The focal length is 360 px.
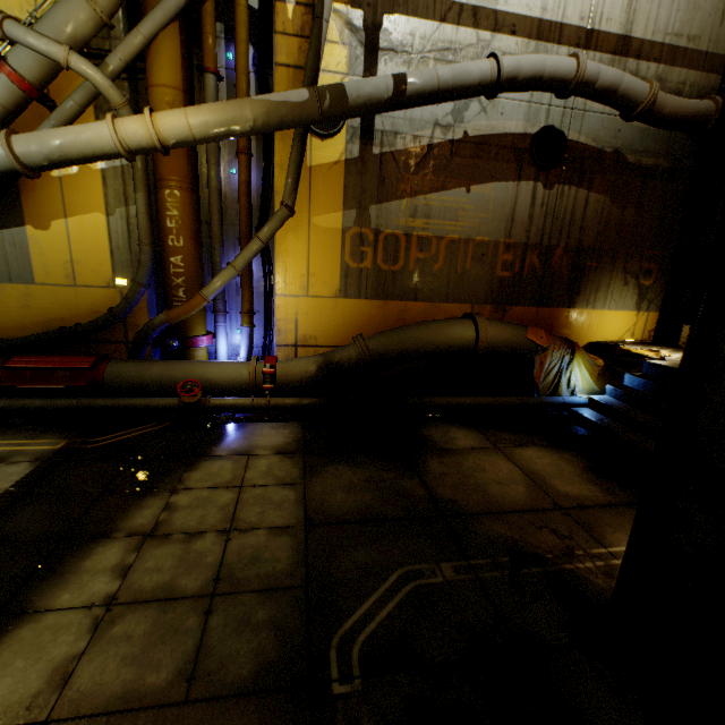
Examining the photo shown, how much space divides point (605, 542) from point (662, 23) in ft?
33.0

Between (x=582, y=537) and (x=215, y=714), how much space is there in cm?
363

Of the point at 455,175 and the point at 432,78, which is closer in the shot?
the point at 432,78

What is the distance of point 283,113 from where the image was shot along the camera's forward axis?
18.4 feet

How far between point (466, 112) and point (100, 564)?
890 centimetres

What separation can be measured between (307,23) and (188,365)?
250 inches

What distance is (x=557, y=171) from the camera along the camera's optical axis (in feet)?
25.4

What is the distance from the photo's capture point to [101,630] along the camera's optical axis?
260cm

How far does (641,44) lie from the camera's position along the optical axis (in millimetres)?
7359

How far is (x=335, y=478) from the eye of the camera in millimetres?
4625

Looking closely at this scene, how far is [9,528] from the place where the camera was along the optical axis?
11.4ft

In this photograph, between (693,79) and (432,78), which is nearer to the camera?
(432,78)

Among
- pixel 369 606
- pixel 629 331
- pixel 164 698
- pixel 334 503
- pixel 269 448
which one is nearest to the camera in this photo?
pixel 164 698

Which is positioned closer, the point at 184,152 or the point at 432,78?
the point at 432,78

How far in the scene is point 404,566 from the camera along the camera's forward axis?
10.9 ft

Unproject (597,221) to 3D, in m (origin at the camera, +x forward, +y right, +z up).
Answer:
(8.19, 5.31, 3.19)

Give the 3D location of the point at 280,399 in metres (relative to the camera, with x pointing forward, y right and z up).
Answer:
(6.36, -1.44, -0.65)

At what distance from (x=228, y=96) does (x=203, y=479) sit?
22.5 ft

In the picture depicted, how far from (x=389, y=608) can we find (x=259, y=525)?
5.07 feet

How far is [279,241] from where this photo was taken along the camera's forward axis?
23.6 ft

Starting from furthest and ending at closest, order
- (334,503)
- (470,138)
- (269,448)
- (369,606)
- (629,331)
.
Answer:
1. (629,331)
2. (470,138)
3. (269,448)
4. (334,503)
5. (369,606)

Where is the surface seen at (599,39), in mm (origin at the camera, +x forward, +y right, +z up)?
(7203, 4716, 6427)

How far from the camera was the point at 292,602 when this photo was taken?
291 cm
